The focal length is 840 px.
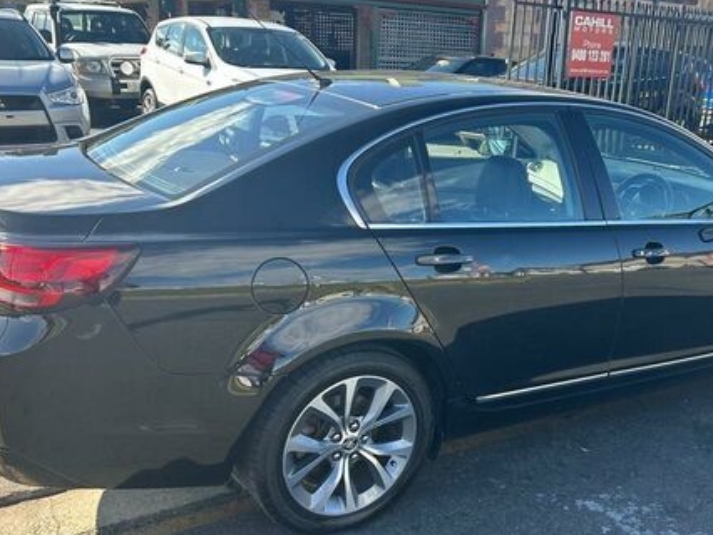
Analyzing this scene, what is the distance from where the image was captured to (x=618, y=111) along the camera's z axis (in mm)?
3763

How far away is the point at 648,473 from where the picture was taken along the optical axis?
11.9 ft

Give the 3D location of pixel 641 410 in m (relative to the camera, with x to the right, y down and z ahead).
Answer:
(1.49, 0.75, 4.25)

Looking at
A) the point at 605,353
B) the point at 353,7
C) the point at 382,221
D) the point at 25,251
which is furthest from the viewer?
the point at 353,7

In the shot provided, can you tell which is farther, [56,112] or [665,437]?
[56,112]

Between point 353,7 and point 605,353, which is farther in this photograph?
point 353,7

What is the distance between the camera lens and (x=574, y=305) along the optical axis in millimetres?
3429

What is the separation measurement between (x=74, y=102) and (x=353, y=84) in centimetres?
570

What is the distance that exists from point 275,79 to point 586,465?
2.25 metres

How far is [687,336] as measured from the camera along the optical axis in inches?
151

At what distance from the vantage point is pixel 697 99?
11970mm

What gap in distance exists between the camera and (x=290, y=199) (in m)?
2.89

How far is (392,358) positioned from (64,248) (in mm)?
1177

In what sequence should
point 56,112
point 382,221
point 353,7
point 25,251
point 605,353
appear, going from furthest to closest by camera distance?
point 353,7
point 56,112
point 605,353
point 382,221
point 25,251

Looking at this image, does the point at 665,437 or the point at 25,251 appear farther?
the point at 665,437

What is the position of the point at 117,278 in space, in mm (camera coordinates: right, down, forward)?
(-719, 35, 2606)

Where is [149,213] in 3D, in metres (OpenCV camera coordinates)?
(-0.65, -0.17, 2.74)

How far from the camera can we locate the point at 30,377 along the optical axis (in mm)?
2564

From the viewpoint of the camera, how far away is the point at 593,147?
11.8 feet

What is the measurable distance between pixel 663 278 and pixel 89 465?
8.15 ft

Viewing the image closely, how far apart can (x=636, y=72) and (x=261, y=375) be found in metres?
10.1

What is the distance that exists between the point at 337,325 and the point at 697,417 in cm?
234

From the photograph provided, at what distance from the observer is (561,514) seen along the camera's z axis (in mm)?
3281
